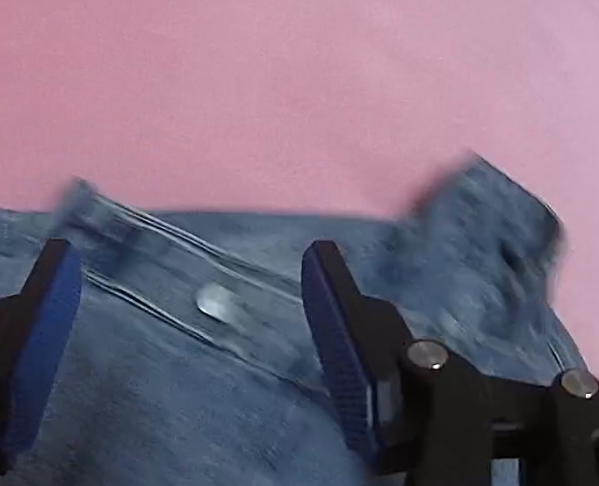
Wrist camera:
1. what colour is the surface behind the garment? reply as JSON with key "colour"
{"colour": "pink"}
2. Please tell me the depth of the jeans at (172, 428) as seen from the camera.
25.5 centimeters
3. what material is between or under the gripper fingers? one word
Denim
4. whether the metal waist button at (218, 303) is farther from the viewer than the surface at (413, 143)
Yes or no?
no
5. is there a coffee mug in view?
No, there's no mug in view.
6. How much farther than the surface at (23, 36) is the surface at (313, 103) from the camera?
9.7 centimeters
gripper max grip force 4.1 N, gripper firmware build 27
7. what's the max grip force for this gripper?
4.1 N
